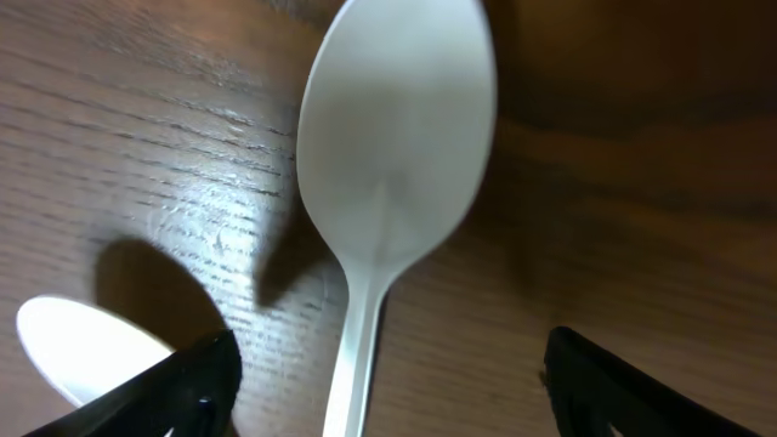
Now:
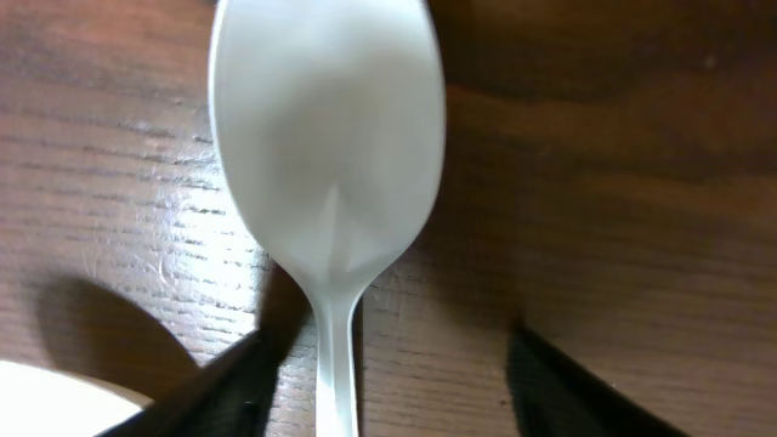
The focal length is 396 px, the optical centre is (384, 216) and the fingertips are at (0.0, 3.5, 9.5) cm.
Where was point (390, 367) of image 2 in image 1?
[401, 352]
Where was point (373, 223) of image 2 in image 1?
[414, 218]
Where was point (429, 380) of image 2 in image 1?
[431, 368]
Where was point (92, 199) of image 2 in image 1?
[169, 171]
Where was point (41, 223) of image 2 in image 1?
[119, 187]
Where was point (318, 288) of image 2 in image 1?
[358, 270]
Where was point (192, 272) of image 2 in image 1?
[242, 245]
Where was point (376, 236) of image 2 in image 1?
[416, 229]
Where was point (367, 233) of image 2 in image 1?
[408, 226]
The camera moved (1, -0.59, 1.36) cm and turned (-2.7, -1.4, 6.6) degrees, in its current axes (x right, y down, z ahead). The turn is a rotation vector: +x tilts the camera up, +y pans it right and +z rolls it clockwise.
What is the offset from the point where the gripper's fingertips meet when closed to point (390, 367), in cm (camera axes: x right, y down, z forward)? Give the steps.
Same point in image 1: (401, 352)
Lens distortion: small
With the camera's turn undone = (401, 352) rotated by (2.7, 1.4, -6.6) degrees = (425, 328)
Disparity in y = 328 − 367 = -39 px
Pixels from centre = 328 − 216 = 112 px
Depth = (focal length × move down − pixels from centre × move ahead) / disparity = (396 × (-0.59) − 112 × 1.36) / (-39) = (-233.64 − 152.32) / (-39) = -385.96 / (-39) = 9.9 cm
Right of the camera = (x − centre x) × depth / focal length = (390 − 384) × 9.9 / 396 = 0.2 cm
Down from the camera = (y − centre y) × depth / focal length = (367 − 216) × 9.9 / 396 = 3.8 cm
From the fingertips = (right, down, depth) − fingertips = (0.2, 3.8, 9.9) − (0.0, 3.5, 9.5) = (0.2, 0.3, 0.4) cm
Between the fingers? yes
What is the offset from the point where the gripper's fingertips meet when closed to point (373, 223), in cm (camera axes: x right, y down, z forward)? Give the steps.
Same point in image 1: (414, 218)
Lens distortion: small
With the camera's turn undone = (414, 218) rotated by (2.7, 1.4, -6.6) degrees = (423, 195)
Disparity in x = 423 − 373 = 50 px
Pixels from centre = 423 − 384 = 39 px
Depth = (focal length × move right − pixels from centre × move ahead) / disparity = (396 × 1 − 39 × 1.36) / 50 = (396 − 53.04) / 50 = 342.96 / 50 = 6.9 cm
Right of the camera = (x − centre x) × depth / focal length = (373 − 384) × 6.9 / 396 = -0.2 cm
Down from the camera = (y − centre y) × depth / focal length = (223 − 216) × 6.9 / 396 = 0.1 cm
From the fingertips = (right, down, depth) − fingertips = (-0.2, 0.1, 6.9) − (0.0, 3.5, 9.5) = (-0.2, -3.4, -2.6) cm
Between the fingers? no
